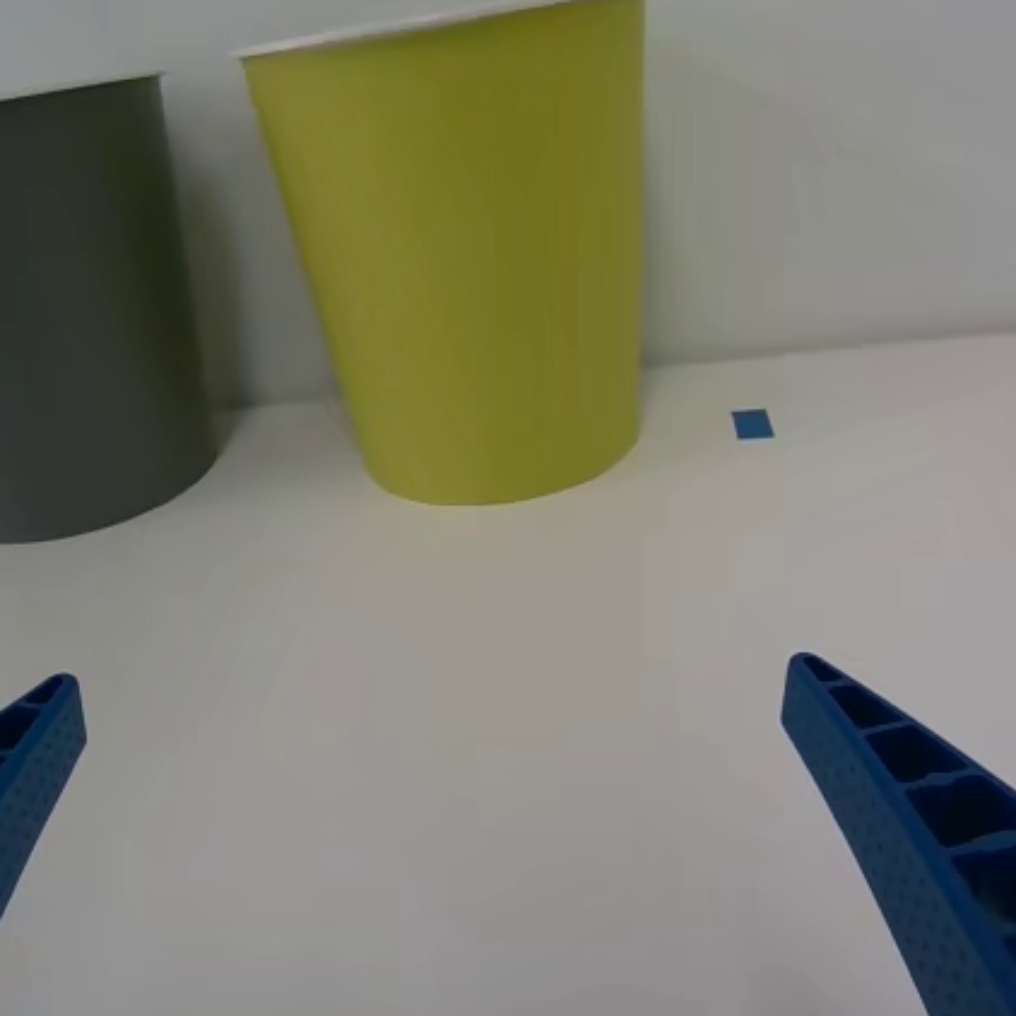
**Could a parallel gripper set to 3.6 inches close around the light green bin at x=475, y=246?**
no

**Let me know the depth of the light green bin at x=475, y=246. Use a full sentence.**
Seen from the camera, the light green bin at x=475, y=246 lies at a depth of 16.8 inches.

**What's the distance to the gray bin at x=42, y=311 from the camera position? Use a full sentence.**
The z-distance from the camera to the gray bin at x=42, y=311 is 18.8 inches.

